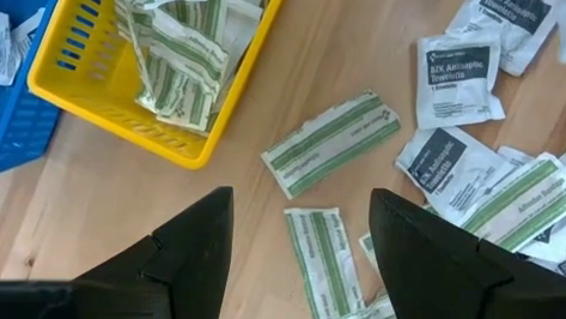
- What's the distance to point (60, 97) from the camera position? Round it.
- 20 cm
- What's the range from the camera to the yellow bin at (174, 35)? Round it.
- 21 cm
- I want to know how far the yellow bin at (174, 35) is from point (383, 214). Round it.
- 16 cm
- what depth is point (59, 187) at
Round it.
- 27 cm
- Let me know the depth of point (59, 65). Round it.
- 22 cm
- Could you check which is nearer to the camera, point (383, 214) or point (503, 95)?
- point (383, 214)
